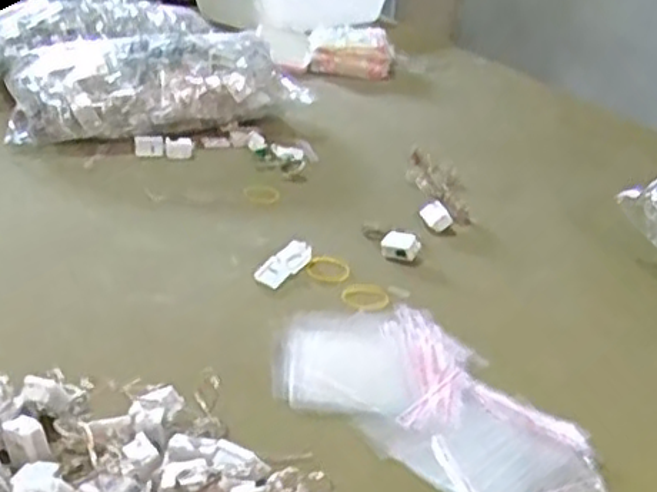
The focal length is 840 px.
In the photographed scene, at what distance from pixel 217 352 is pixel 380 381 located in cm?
10.5

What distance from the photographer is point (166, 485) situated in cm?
40.7

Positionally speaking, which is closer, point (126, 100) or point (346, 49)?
point (126, 100)

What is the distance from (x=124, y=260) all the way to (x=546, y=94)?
675mm

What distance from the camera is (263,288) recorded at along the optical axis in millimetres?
621

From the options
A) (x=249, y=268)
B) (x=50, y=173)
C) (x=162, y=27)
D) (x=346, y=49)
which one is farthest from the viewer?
(x=346, y=49)

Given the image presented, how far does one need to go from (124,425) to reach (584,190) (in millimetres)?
539

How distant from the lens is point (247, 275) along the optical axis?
2.088 feet

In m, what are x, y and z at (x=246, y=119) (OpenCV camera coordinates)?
(-0.089, -0.138, 0.915)

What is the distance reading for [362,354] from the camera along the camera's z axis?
0.543 m

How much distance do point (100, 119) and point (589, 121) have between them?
22.10 inches

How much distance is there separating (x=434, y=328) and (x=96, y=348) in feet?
0.743

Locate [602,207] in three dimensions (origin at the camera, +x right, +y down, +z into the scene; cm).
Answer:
(25.4, -3.6, 78.0)

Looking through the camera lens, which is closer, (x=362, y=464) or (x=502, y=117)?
(x=362, y=464)

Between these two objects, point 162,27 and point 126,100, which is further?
point 162,27

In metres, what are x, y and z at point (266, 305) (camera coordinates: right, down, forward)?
(-0.044, 0.042, 0.594)

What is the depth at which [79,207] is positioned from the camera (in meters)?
0.720

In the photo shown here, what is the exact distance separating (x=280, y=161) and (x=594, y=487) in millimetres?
495

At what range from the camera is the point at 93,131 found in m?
0.848

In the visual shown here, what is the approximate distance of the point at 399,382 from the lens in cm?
52.3

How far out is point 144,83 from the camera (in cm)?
85.2

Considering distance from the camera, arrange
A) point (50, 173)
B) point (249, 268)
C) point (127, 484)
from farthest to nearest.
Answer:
point (50, 173)
point (249, 268)
point (127, 484)

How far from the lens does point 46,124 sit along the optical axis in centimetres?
84.6
